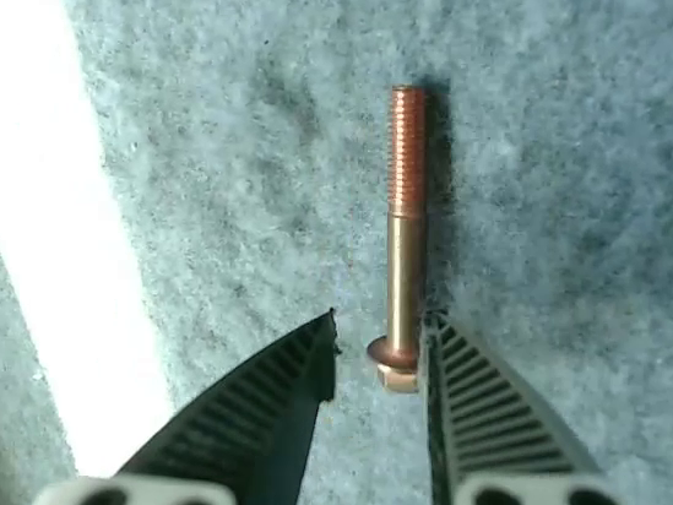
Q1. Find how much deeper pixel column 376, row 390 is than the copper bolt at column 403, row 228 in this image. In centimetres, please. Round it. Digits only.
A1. 3

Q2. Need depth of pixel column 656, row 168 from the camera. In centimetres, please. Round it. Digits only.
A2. 11

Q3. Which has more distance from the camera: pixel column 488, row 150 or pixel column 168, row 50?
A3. pixel column 168, row 50

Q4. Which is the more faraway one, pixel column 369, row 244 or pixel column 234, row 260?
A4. pixel column 234, row 260

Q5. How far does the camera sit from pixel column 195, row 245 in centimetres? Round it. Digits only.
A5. 18

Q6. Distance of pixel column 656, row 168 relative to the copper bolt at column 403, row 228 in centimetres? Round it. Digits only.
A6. 5

